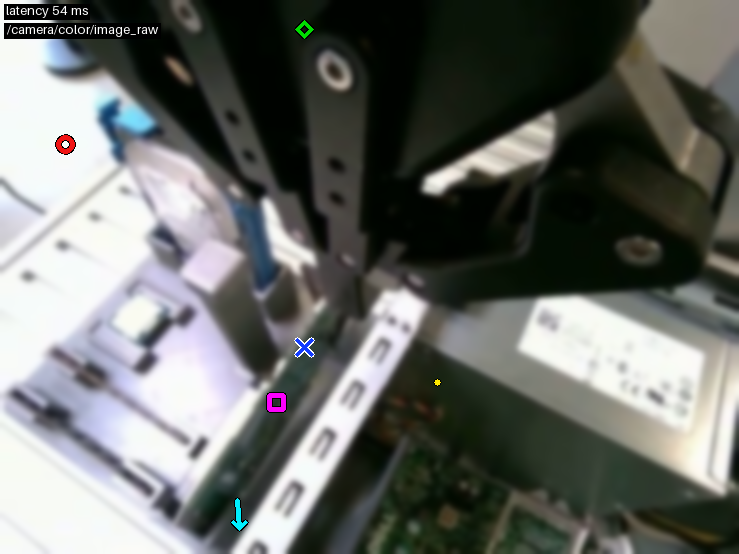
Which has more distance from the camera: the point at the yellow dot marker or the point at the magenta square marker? point at the magenta square marker
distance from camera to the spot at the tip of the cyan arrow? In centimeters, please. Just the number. 29.9
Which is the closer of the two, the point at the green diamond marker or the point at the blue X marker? point at the green diamond marker
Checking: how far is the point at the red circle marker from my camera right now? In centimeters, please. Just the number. 173.0
